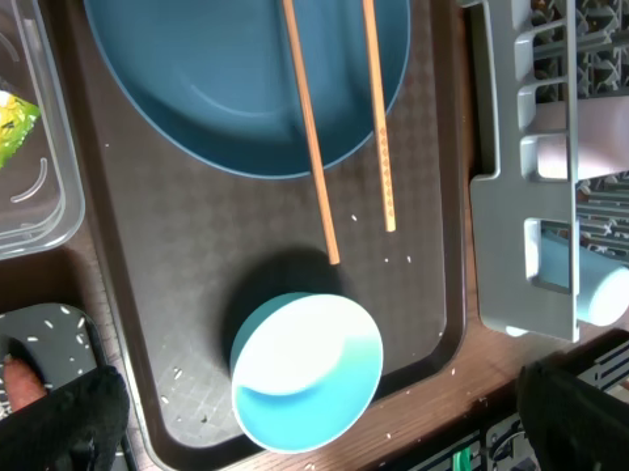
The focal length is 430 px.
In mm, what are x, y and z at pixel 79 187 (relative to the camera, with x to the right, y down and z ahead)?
(-99, -20, 179)

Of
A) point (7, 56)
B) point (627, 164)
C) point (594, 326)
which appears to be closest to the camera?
point (7, 56)

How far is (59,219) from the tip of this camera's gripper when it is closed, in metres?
0.14

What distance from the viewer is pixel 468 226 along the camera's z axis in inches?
16.40

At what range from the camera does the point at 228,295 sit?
1.035ft

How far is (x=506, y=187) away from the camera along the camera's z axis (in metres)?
0.38

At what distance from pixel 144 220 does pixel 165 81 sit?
9.0 cm

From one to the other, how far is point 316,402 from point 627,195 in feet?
1.30

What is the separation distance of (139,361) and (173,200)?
0.11 metres

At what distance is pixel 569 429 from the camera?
0.246 ft

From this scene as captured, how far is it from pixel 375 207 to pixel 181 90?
0.18 metres

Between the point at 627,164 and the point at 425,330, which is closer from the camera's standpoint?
the point at 627,164

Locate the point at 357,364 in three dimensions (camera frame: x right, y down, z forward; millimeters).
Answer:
(34, 104, 342)

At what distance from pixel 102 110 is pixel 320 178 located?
139mm

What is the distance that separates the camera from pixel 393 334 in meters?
0.39

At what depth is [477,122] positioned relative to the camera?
40.0 centimetres

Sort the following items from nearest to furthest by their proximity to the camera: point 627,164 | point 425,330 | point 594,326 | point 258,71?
1. point 258,71
2. point 627,164
3. point 425,330
4. point 594,326

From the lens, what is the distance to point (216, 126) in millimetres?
288

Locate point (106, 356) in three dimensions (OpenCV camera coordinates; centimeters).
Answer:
(-13.8, 8.1, 28.3)

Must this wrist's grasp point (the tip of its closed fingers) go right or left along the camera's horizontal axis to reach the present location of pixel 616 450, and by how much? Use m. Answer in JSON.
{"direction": "right", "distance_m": 0.046}

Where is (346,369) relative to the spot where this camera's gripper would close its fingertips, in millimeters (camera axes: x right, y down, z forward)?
(26, 76, 254)

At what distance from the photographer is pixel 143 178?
0.908 ft

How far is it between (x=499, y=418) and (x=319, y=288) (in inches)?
10.91

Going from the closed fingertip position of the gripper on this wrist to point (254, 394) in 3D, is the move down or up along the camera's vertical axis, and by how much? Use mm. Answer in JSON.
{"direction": "down", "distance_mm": 91}

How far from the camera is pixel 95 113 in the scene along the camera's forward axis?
0.848 feet

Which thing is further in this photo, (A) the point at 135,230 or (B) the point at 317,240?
(B) the point at 317,240

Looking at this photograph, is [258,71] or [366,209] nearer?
[258,71]
